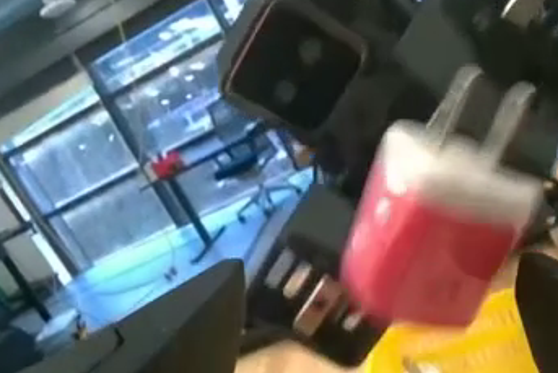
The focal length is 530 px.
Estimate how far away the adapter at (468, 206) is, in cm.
10.5
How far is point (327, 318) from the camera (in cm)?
20.8
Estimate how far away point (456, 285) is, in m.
0.104
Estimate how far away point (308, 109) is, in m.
0.205
